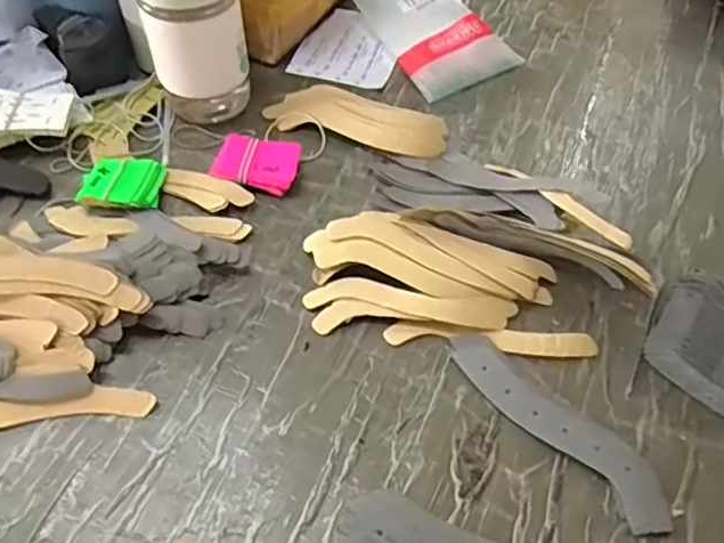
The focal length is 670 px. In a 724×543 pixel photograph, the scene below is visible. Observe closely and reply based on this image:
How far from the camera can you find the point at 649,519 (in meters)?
0.397

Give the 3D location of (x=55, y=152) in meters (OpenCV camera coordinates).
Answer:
(-0.267, -0.104, 0.581)

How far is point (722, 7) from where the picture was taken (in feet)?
2.407

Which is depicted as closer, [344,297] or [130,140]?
[344,297]

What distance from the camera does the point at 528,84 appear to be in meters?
0.658

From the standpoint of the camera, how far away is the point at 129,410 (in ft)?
1.444

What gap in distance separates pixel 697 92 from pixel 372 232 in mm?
375

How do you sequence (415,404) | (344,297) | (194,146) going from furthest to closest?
(194,146)
(344,297)
(415,404)

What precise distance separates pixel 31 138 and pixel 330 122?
0.259m

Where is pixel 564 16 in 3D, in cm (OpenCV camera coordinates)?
(22.2, -27.9, 73.5)

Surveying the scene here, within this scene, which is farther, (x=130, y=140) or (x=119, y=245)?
(x=130, y=140)

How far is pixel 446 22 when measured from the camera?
0.661 m

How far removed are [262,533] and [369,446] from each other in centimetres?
8.4

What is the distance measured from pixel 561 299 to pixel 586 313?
0.068ft

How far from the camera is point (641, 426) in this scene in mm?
442

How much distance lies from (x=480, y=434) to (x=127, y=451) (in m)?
0.228

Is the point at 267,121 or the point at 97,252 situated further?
the point at 267,121

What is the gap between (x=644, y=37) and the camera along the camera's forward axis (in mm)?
715

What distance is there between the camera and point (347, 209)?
55.9 centimetres

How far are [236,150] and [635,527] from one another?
1.340ft

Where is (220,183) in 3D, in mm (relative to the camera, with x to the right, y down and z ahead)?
(-117, -73, 555)

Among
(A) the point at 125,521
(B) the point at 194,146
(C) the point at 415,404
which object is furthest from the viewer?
(B) the point at 194,146

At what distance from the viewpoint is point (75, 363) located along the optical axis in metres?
0.449
